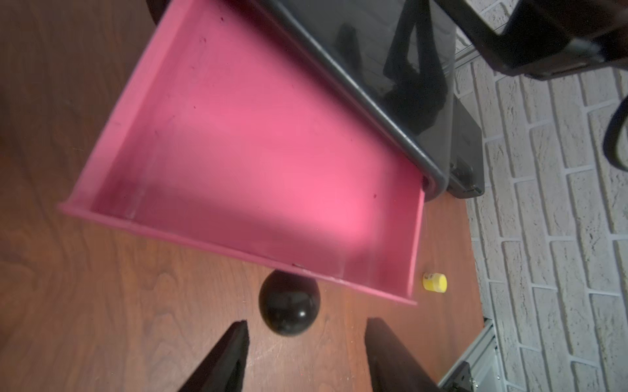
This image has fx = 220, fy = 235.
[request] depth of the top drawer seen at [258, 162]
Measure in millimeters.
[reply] ~117 millimeters
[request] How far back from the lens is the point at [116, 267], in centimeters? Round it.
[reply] ~18 centimeters
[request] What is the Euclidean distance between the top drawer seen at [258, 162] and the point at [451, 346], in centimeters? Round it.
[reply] ~60 centimeters
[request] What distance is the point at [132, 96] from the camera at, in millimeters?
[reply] ~72 millimeters
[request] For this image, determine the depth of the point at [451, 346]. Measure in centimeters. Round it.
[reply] ~49 centimeters
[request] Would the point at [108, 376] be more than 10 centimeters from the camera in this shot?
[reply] yes
